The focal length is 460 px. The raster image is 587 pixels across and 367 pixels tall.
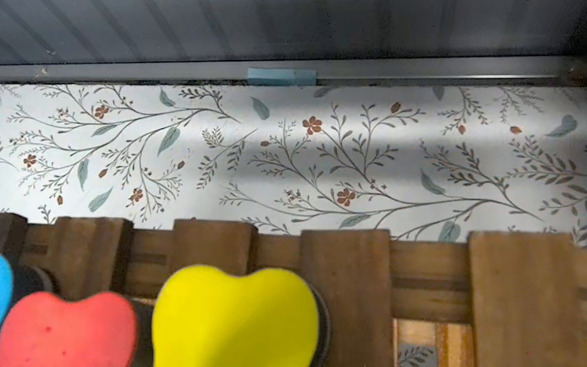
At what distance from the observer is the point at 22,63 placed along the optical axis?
56.7 cm

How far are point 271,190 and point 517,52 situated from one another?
0.256 meters

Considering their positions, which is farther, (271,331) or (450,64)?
(450,64)

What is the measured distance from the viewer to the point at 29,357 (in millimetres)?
110

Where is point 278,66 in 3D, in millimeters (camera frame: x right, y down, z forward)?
(-17, -116, 485)

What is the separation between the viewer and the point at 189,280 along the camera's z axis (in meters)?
0.107

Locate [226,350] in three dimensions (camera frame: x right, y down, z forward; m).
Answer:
(-0.015, 0.033, 0.099)

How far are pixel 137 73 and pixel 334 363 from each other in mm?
487

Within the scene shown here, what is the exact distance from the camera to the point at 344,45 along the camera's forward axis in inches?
17.57

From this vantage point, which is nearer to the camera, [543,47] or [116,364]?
[116,364]

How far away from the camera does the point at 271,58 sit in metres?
0.483

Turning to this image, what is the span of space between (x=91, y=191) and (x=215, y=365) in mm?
434

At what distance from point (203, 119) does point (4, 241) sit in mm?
354

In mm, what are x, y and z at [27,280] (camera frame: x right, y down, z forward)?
(-73, 25, 125)

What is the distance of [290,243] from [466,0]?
322 mm

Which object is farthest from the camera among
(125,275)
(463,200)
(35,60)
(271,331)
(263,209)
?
(35,60)

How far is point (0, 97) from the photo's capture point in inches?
21.79

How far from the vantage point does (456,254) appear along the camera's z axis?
0.390 ft

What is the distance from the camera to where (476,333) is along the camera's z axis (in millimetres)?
110

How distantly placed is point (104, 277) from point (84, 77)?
0.476 m

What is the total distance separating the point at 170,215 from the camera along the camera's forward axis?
453 millimetres

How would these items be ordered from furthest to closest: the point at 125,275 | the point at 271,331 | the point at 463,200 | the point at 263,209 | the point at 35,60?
the point at 35,60 > the point at 263,209 > the point at 463,200 > the point at 125,275 > the point at 271,331

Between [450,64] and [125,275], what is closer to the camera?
[125,275]
